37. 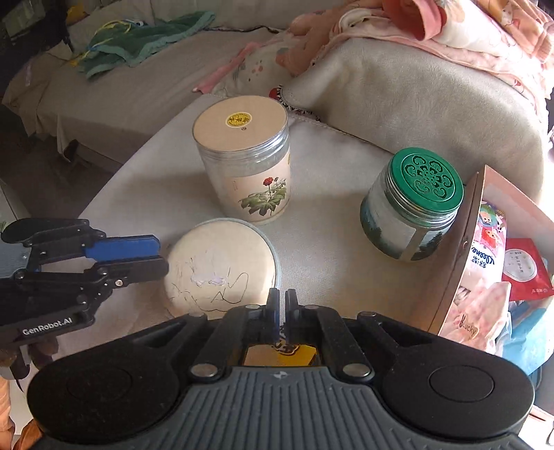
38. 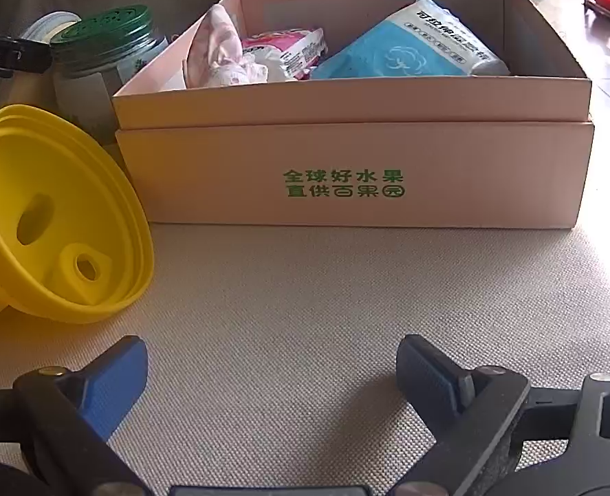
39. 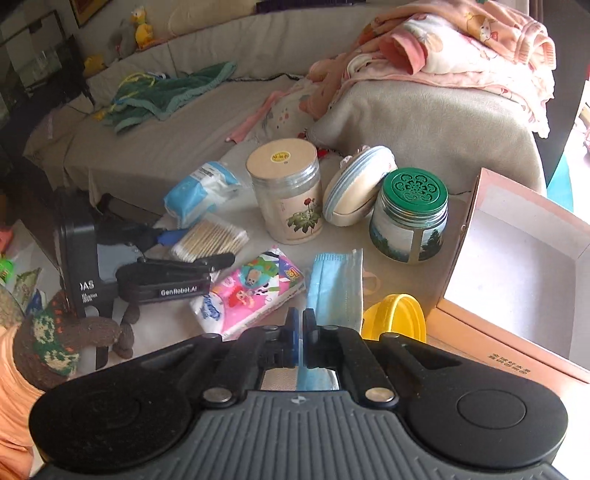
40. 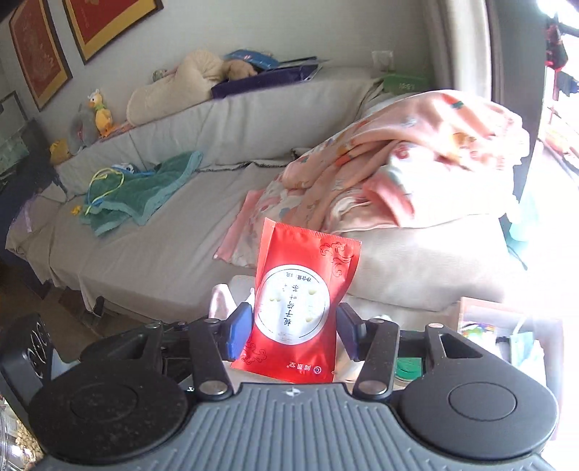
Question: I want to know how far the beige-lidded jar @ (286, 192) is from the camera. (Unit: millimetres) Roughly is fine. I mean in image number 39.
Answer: 263 millimeters

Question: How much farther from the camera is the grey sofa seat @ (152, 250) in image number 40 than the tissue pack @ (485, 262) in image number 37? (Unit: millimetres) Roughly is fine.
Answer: 616 millimeters

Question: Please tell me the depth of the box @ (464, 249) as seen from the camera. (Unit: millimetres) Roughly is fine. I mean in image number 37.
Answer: 160 millimeters

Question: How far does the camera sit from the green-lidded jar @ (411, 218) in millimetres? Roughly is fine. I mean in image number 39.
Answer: 233 millimeters

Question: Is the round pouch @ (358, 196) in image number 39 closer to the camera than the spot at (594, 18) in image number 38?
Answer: yes

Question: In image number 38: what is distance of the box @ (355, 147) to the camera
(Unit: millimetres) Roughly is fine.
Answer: 193 millimeters

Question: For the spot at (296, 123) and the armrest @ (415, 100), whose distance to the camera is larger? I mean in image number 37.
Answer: the spot at (296, 123)

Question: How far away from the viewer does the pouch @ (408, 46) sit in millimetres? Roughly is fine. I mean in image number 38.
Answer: 224 millimeters

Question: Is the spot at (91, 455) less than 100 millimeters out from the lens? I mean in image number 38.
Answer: yes

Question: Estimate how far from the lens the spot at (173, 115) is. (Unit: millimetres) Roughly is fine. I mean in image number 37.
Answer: 483 millimeters

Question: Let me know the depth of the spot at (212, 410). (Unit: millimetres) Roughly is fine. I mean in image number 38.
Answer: 160 millimeters

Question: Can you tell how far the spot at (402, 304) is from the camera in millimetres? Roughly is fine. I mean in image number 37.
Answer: 205 millimeters

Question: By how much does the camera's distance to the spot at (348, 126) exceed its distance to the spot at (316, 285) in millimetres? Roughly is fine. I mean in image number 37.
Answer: 67 millimeters

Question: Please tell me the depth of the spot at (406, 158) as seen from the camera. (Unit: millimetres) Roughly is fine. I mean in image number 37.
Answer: 180 millimeters

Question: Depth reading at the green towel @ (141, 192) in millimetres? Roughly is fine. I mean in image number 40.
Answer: 932 millimeters

